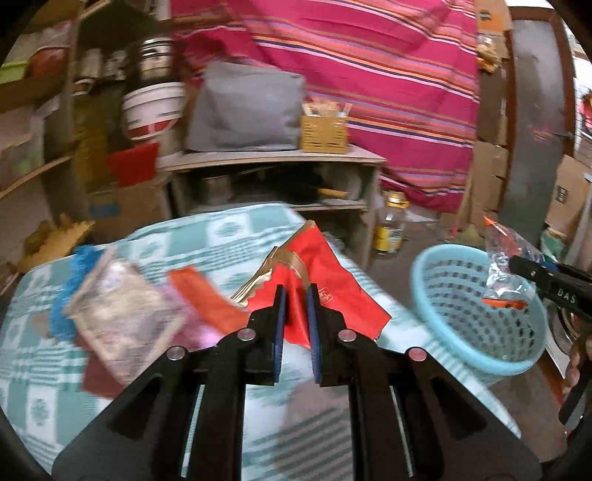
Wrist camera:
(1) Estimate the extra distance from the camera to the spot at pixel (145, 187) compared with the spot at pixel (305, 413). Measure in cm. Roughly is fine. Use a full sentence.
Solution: The spot at pixel (145, 187) sits deeper in the scene than the spot at pixel (305, 413), by 44 cm.
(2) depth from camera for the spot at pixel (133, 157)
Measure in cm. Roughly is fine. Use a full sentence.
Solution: The camera is separated from the spot at pixel (133, 157) by 60 cm.
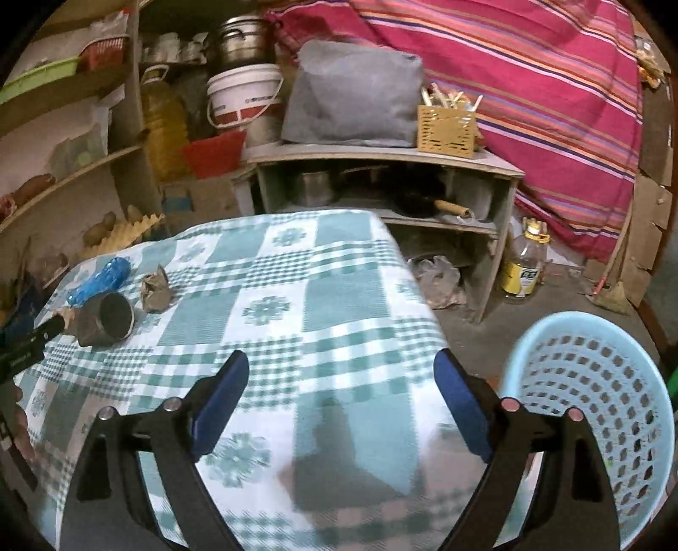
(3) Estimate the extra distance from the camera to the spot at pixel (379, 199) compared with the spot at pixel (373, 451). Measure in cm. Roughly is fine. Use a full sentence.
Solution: The spot at pixel (379, 199) sits deeper in the scene than the spot at pixel (373, 451), by 70 cm.
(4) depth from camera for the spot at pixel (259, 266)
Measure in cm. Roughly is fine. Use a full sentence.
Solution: The camera is separated from the spot at pixel (259, 266) by 32 cm.
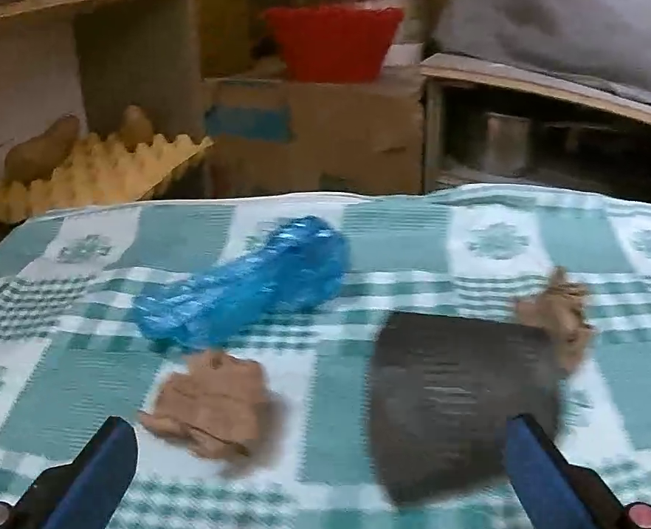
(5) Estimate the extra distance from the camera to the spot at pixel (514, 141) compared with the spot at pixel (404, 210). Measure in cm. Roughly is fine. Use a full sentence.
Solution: The spot at pixel (514, 141) sits deeper in the scene than the spot at pixel (404, 210), by 43 cm.
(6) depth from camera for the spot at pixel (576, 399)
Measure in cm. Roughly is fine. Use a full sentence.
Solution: The camera is separated from the spot at pixel (576, 399) by 20 cm.
